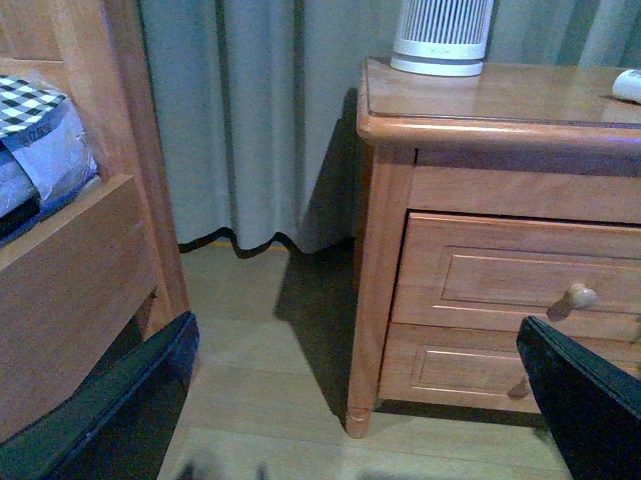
**Question:** Which is the closer of the two, the floor seen at 261,331 or point 81,181?
**Answer:** point 81,181

**Question:** Next: point 485,269 or point 302,86, which is closer to the camera?
**Answer:** point 485,269

**Question:** Camera distance of point 571,149?
**Answer:** 0.330 m

**Question:** What depth does the camera see point 216,373 at?
**Answer:** 0.695 m

**Question:** Find the distance between point 148,129 and the camera.
**Answer:** 0.479 m

**Question:** Estimate how far from the lens point 466,325 is.
**Answer:** 0.452 m

